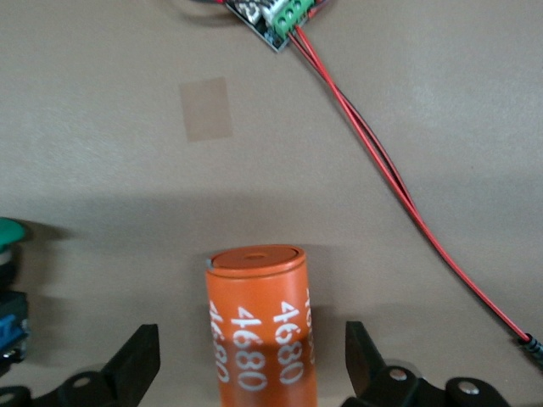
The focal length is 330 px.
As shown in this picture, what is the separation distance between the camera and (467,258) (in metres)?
0.166

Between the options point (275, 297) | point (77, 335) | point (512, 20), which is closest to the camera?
point (275, 297)

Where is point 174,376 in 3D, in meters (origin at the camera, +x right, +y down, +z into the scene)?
(-0.054, 0.092, 0.177)

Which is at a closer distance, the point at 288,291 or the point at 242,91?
the point at 288,291

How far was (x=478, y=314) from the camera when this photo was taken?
0.168 metres

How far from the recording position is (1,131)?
0.549ft

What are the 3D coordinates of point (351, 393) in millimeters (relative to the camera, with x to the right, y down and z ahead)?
(42, 100, 175)

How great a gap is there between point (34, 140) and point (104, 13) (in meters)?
0.073

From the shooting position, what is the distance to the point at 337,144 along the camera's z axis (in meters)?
0.163

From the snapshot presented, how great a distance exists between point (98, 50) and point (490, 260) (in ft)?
0.735

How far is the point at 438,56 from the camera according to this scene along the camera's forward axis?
0.158 m

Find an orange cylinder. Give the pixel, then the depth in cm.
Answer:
[259, 326], 12.9 cm

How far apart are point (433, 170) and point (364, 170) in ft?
0.112

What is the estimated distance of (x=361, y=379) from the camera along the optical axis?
0.121m

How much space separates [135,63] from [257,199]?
0.091 m

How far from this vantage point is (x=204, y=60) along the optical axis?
0.161 m

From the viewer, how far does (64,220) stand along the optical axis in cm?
17.1

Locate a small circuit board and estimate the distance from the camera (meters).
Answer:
(280, 17), 0.144 meters
